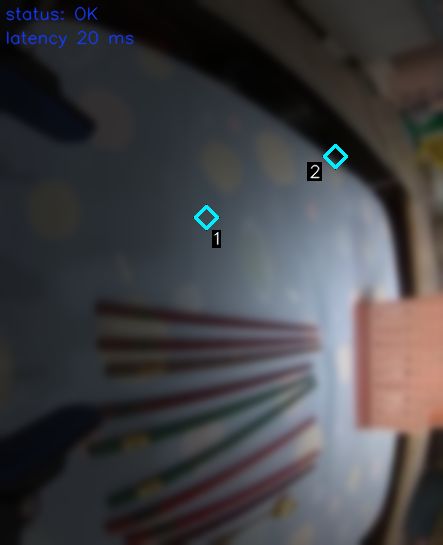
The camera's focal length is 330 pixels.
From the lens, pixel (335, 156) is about 711 mm away.
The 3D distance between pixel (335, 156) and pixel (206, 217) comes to 590 mm.
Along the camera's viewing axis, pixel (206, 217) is 249 mm out.
